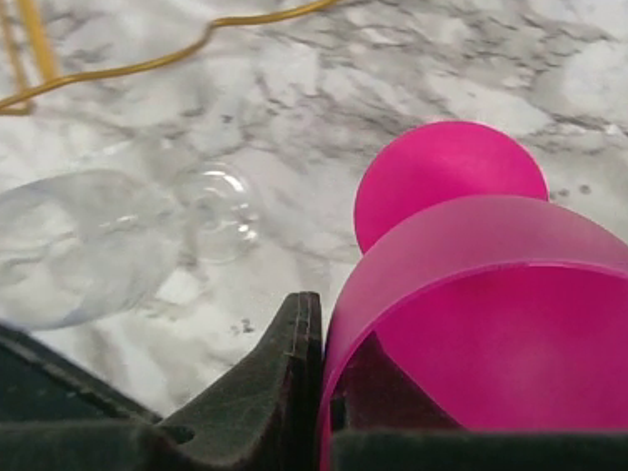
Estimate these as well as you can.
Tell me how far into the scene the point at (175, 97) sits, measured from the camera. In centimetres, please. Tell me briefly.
That's 43.4 centimeters.
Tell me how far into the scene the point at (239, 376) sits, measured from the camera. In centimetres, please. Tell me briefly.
That's 9.7 centimeters.
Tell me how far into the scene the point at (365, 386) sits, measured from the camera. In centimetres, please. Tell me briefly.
That's 9.1 centimeters.
